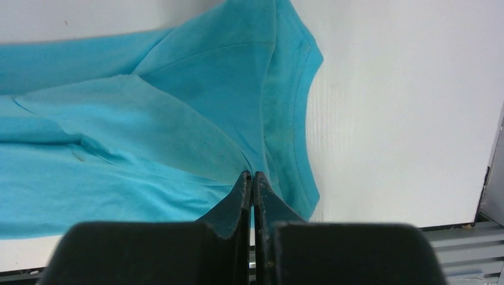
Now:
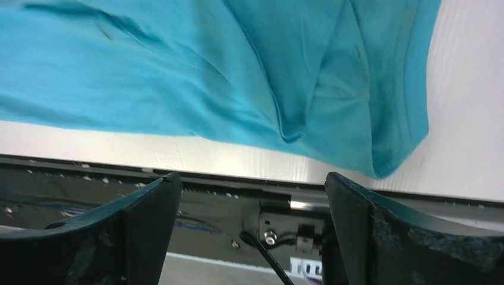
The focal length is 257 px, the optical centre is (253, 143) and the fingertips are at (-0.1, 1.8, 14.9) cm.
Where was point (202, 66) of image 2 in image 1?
[159, 174]
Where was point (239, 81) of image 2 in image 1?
[189, 181]
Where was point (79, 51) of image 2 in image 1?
[50, 171]
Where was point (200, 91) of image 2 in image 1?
[159, 190]
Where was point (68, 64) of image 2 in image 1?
[36, 182]
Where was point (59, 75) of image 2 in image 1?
[26, 192]
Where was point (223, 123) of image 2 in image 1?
[178, 211]
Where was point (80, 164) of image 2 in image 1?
[28, 272]
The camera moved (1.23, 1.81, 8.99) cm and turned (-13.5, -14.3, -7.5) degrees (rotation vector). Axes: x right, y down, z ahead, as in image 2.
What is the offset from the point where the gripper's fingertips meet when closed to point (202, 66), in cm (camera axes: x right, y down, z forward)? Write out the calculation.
Match in image 1: (159, 174)
Lens distortion: small
With the camera's turn undone = (159, 174) rotated by (13.5, 14.3, 7.5) degrees = (228, 105)
Shift in y = 105 - 66 = 39 px
Pixels from centre = 105 - 143 = -38 px
Depth = (focal length * move down - pixels from centre * move ahead) / shift = (257 * 1.81 - (-38) * 8.99) / 39 = (465.17 - (-341.62)) / 39 = 806.79 / 39 = 20.7 cm
Right of the camera = (x - centre x) * depth / focal length = (202 - 253) * 20.7 / 257 = -4.1 cm
Down from the camera = (y - centre y) * depth / focal length = (66 - 143) * 20.7 / 257 = -6.2 cm
Offset = (right, down, depth) - fingertips = (-4.1, -6.2, 20.7) - (-0.1, 1.8, 14.9) = (-4.0, -8.0, 5.8) cm
If I closed now, would that point be between the fingertips? no
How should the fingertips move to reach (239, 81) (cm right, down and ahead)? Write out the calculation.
Match in image 1: (189, 181)
Lens distortion: small
With the camera's turn undone = (189, 181) rotated by (13.5, 14.3, 7.5) degrees = (254, 116)
Shift in y = 116 - 81 = 35 px
Pixels from centre = 116 - 143 = -27 px
Depth = (focal length * move down - pixels from centre * move ahead) / shift = (257 * 1.81 - (-27) * 8.99) / 35 = (465.17 - (-242.73)) / 35 = 707.9 / 35 = 20.2 cm
Right of the camera = (x - centre x) * depth / focal length = (239 - 253) * 20.2 / 257 = -1.1 cm
Down from the camera = (y - centre y) * depth / focal length = (81 - 143) * 20.2 / 257 = -4.9 cm
Offset = (right, down, depth) - fingertips = (-1.1, -4.9, 20.2) - (-0.1, 1.8, 14.9) = (-1.0, -6.7, 5.3) cm
If I closed now, would that point be between the fingertips? no
